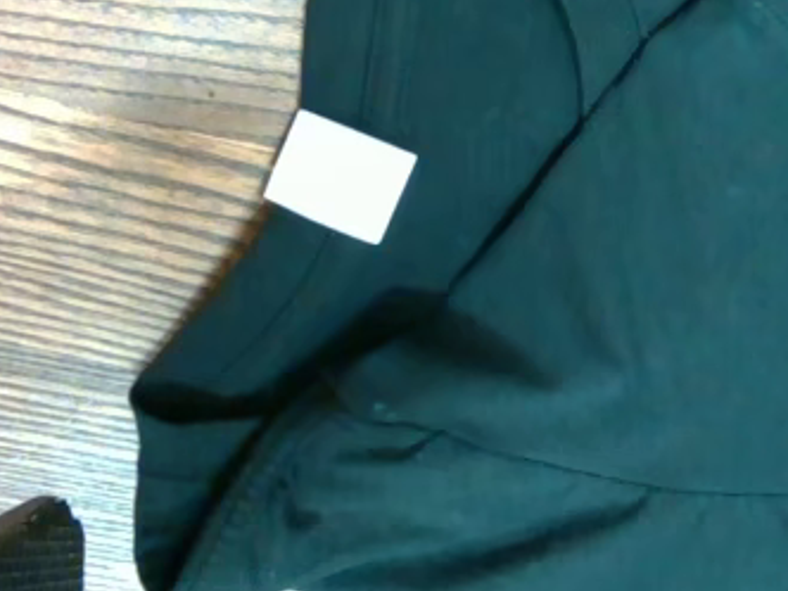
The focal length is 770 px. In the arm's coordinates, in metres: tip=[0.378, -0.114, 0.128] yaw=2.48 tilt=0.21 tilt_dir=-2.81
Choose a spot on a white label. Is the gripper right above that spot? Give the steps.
White label: at (340, 172)
Where the gripper would land: (395, 259)
Offset right in the image: about -0.015 m
Offset up in the image: about 0.025 m
Image right, in the arm's axes = (cos(yaw), sin(yaw)) = (cos(2.48), sin(2.48)) = (-0.789, 0.614)
Image up, in the arm's axes = (-sin(yaw), cos(yaw)) = (-0.614, -0.789)
Move = offset right * image right + offset up * image up = -0.015 * (-0.789, 0.614) + 0.025 * (-0.614, -0.789) = (-0.004, -0.029) m
Target = tip + move = (0.378, -0.114) + (-0.004, -0.029) = (0.374, -0.143) m
Distance to move = sqrt((-0.004)^2 + (-0.029)^2) = 0.029 m
Lined up (within 0.02 m)? 0.029 >= 0.02, so no
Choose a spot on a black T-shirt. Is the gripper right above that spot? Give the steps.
Black T-shirt: at (777, 288)
Where the gripper would land: (395, 259)
Offset right in the image: about 0.115 m
Offset up in the image: about -0.012 m
Image right, in the arm's axes = (cos(yaw), sin(yaw)) = (cos(2.48), sin(2.48)) = (-0.789, 0.614)
Image up, in the arm's axes = (-sin(yaw), cos(yaw)) = (-0.614, -0.789)
Move = offset right * image right + offset up * image up = 0.115 * (-0.789, 0.614) + (-0.012) * (-0.614, -0.789) = (-0.083, 0.080) m
Target = tip + move = (0.378, -0.114) + (-0.083, 0.080) = (0.295, -0.034) m
Distance to move = sqrt((-0.083)^2 + 0.080^2) = 0.115 m
Lined up (within 0.02 m)? 0.115 >= 0.02, so no
